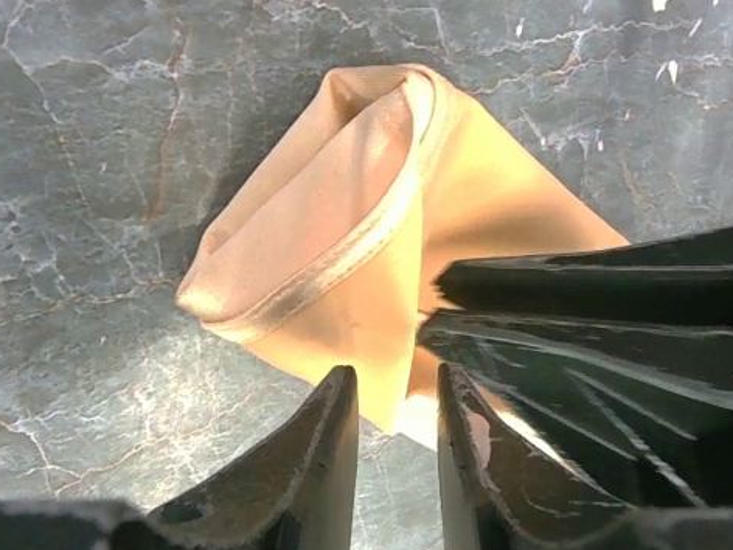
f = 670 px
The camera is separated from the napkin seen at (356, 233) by 14.7cm.
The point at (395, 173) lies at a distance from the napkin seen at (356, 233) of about 1.8cm.
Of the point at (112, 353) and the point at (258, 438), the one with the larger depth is the point at (258, 438).
